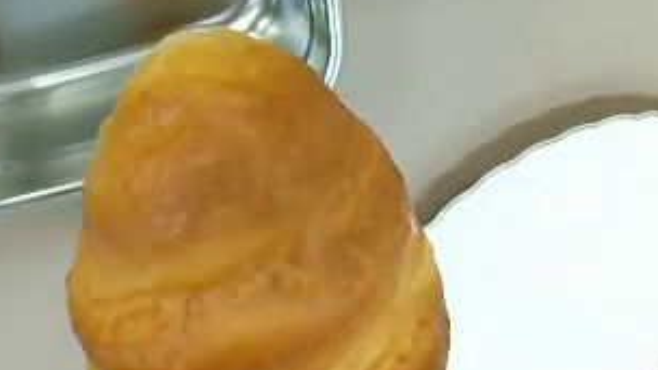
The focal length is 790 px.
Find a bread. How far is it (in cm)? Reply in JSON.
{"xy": [256, 310], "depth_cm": 8.9}
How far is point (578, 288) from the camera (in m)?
0.352
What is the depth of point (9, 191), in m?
0.216
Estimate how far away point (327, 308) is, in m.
0.090
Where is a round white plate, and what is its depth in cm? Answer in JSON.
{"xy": [589, 256], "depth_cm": 33.9}
